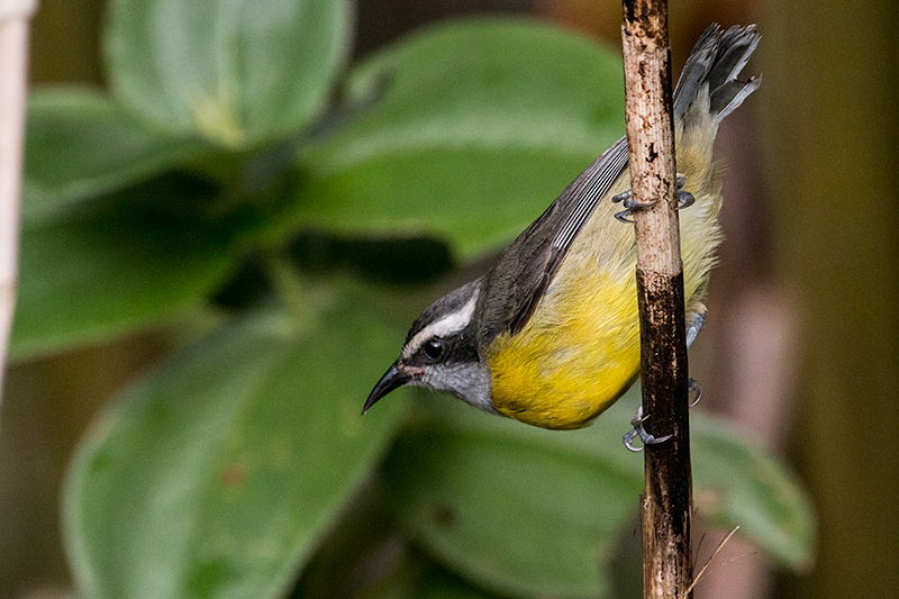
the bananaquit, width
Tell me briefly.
The bananaquit measures 1.5 inches across.
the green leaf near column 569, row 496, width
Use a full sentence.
The breadth of the green leaf near column 569, row 496 is about 1.7 inches.
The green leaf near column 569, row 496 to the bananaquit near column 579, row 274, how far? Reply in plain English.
Straight-line distance, the green leaf near column 569, row 496 to the bananaquit near column 579, row 274: 4.6 inches.
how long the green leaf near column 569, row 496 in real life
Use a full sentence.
In the real world, the longest dimension of the green leaf near column 569, row 496 is about 4.3 inches.
